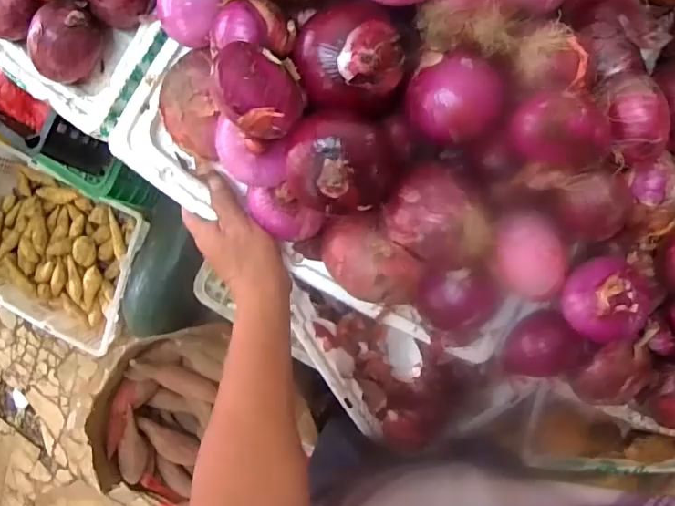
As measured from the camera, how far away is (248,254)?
505mm

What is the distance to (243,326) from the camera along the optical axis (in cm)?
48.9

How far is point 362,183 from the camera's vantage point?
0.444m

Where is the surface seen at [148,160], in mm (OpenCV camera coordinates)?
(-190, -78, 528)

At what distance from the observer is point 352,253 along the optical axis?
0.514 m

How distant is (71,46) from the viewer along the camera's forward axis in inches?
18.38

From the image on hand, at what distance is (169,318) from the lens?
4.263 ft

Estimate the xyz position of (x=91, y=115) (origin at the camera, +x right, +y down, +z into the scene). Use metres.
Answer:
(-0.256, -0.117, 0.515)

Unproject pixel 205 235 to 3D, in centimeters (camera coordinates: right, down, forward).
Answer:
(-12.8, -1.1, 52.9)

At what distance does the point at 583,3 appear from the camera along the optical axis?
0.512m

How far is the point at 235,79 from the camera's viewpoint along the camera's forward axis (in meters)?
0.391

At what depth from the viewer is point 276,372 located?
48.3 cm
